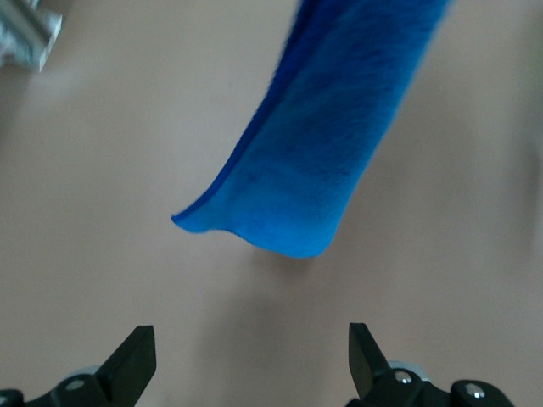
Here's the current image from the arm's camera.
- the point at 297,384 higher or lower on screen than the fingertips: lower
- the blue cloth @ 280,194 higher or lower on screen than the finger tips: higher
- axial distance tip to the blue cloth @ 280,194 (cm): 6.6
